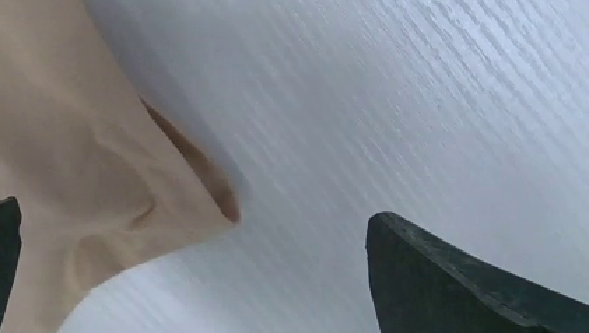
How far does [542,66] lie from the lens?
6.87 inches

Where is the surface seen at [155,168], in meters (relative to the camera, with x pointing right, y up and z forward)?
(-0.043, -0.001, 0.182)

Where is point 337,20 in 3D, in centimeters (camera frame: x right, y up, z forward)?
(1.1, 4.0, 16.9)

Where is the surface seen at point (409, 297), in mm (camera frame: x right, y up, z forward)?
(22, -26, 125)

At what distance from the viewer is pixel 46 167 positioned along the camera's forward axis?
0.595ft

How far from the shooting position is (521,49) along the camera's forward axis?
17.3cm

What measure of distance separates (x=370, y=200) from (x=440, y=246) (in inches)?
2.54

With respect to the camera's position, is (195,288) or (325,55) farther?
(195,288)

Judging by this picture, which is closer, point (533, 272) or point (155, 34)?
point (155, 34)

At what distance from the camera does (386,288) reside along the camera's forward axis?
139 mm

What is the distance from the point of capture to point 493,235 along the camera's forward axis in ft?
0.623

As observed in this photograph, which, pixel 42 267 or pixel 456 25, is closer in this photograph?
pixel 456 25

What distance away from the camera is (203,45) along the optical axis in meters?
0.171

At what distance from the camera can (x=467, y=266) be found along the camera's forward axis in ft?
0.364

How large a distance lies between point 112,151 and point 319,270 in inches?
2.93

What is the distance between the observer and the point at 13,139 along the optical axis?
0.178 metres

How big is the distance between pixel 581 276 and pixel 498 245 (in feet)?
0.086

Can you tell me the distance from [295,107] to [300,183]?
0.024 meters

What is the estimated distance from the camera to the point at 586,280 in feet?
0.639

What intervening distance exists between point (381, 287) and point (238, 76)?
2.80 inches

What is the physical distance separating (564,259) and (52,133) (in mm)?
159
